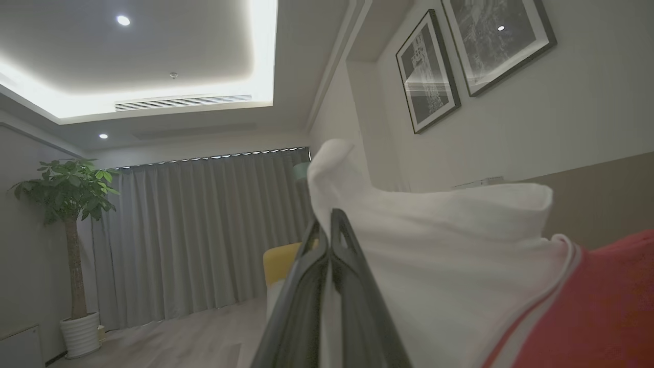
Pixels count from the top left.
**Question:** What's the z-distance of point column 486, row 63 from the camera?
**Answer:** 113.9 centimeters

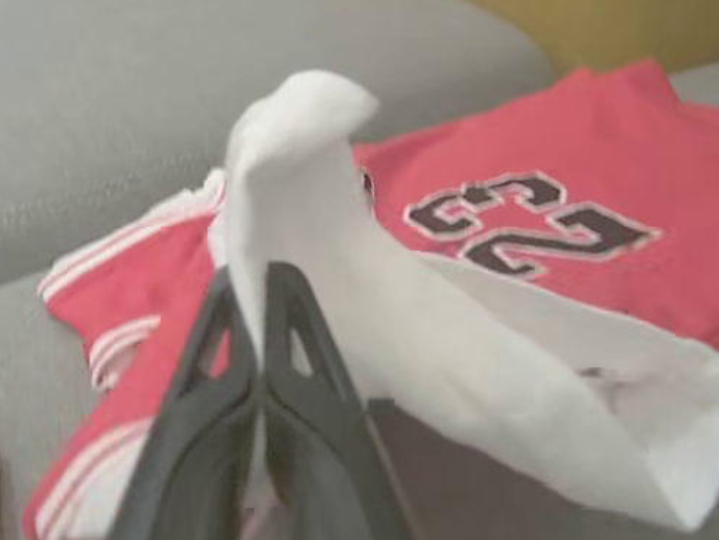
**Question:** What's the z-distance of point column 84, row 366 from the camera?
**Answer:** 28.6 centimeters

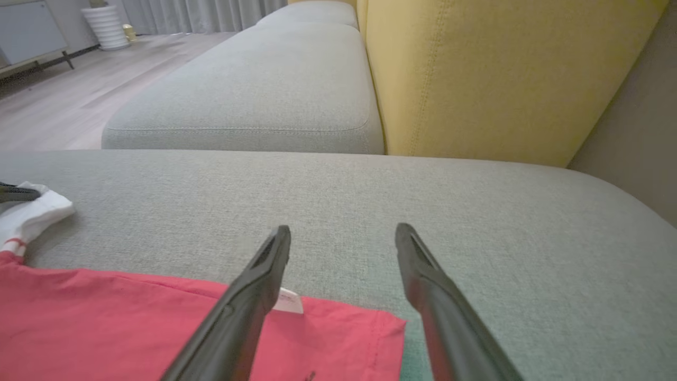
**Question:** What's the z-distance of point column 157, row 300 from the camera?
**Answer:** 16.2 centimeters

